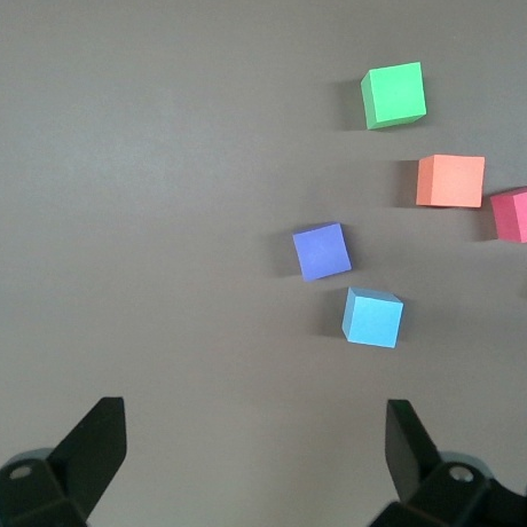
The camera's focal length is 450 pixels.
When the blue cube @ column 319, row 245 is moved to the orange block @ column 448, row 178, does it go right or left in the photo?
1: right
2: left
1
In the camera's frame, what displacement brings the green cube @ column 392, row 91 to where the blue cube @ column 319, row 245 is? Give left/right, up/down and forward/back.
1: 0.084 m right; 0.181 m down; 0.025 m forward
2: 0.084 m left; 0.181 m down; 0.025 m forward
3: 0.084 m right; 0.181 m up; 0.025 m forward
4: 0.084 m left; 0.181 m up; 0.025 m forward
2
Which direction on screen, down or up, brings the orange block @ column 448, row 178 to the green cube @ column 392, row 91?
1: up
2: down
1
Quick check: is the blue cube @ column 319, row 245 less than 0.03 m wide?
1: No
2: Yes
1
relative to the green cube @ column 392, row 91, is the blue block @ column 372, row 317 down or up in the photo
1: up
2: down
2
